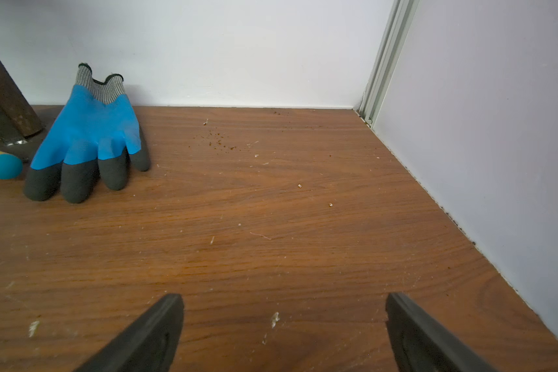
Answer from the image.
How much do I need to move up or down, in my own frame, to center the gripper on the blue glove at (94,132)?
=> up: 1.3 cm
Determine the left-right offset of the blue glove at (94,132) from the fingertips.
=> left: 24.2 cm
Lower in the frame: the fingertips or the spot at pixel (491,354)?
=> the spot at pixel (491,354)
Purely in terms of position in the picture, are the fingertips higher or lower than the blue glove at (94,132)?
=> lower
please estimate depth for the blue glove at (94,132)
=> about 29.0 cm
